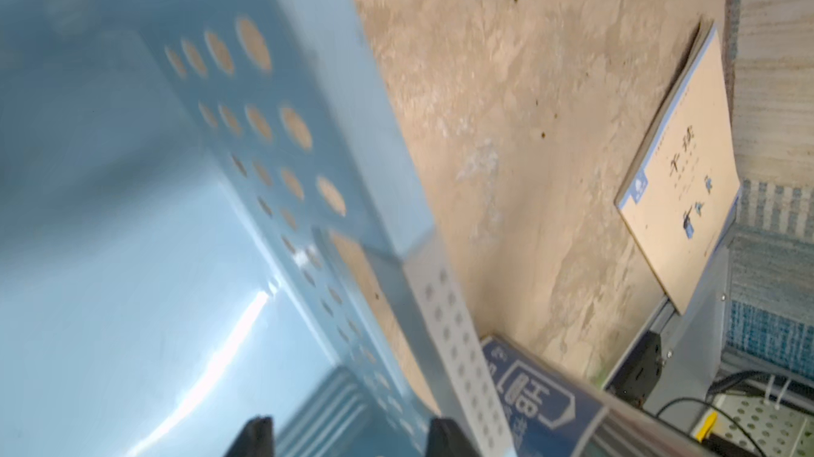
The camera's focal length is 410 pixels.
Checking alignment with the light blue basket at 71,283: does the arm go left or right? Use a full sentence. To grasp the light blue basket at 71,283, the jaws have to slide left.
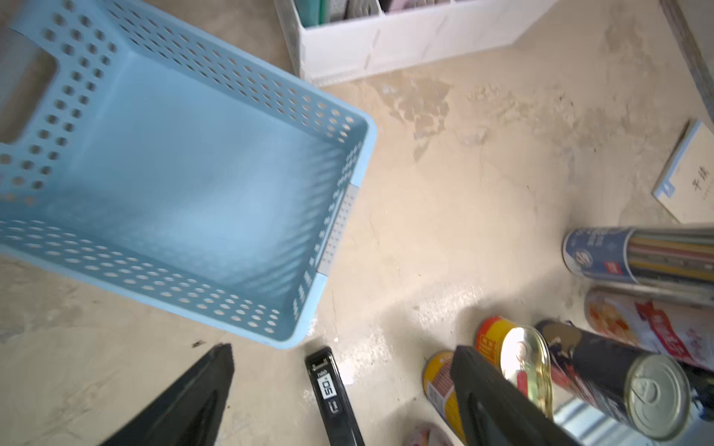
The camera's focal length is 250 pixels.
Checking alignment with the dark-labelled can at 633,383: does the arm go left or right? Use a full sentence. To grasp the dark-labelled can at 633,383, the jaws have to slide right.
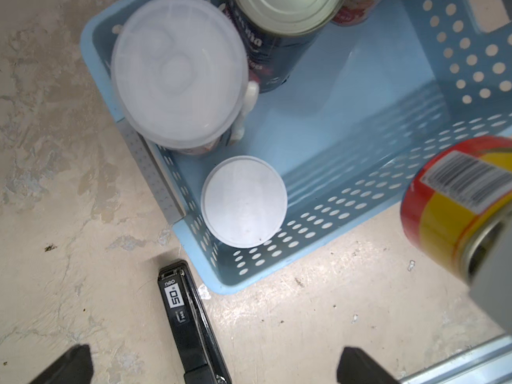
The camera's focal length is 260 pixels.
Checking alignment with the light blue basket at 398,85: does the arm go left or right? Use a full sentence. To grasp the light blue basket at 398,85, the jaws have to slide right.
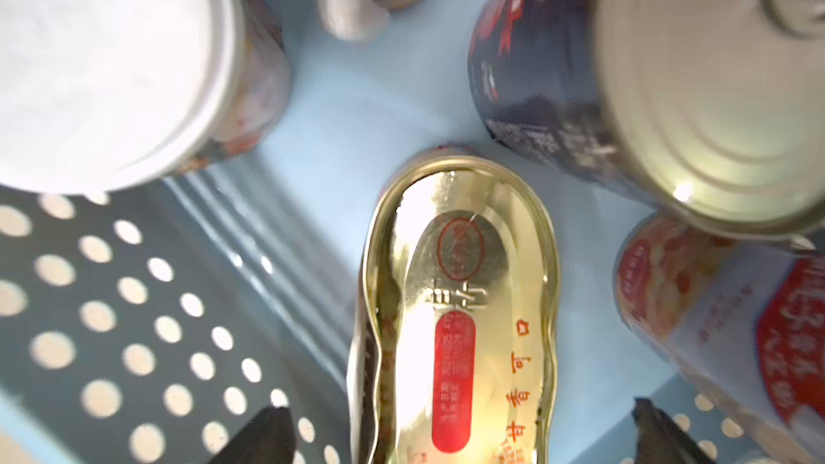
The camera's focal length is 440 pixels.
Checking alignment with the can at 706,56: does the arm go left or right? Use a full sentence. To grasp the can at 706,56, the jaws have to slide right.
